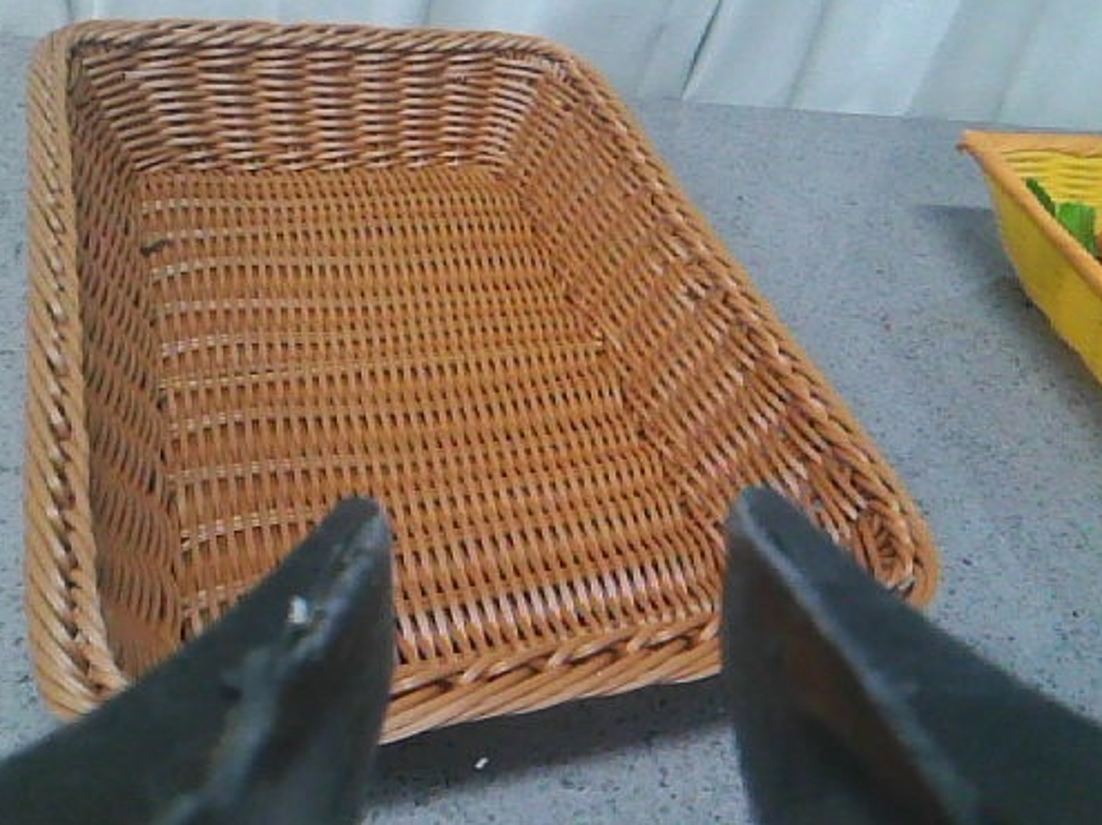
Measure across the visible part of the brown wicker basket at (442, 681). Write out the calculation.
Physical size: about 23.9 cm
Edge pixels: (31, 378), (829, 387)
Size in pixels = sqrt((829 - 31)^2 + (387 - 378)^2) = 798 px
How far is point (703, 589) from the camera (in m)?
0.350
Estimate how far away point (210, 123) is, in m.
0.470
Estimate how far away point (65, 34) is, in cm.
42.9
